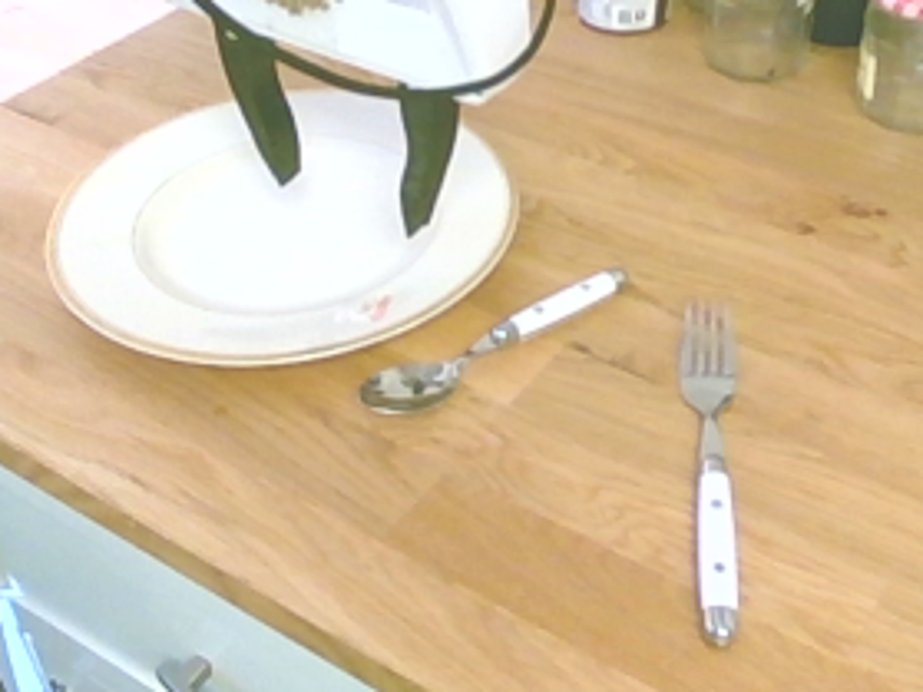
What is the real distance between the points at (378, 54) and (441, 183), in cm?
8.7
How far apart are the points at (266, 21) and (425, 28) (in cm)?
9.4
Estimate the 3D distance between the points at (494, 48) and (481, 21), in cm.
1.7
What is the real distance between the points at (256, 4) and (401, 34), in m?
0.084
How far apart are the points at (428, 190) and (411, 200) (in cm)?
0.9
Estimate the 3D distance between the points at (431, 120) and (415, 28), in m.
0.055
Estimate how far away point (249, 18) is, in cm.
60.6
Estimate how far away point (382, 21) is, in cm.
56.1
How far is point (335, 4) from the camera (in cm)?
57.0
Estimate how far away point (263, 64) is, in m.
0.635
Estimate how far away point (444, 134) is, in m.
0.615
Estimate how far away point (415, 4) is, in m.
0.546
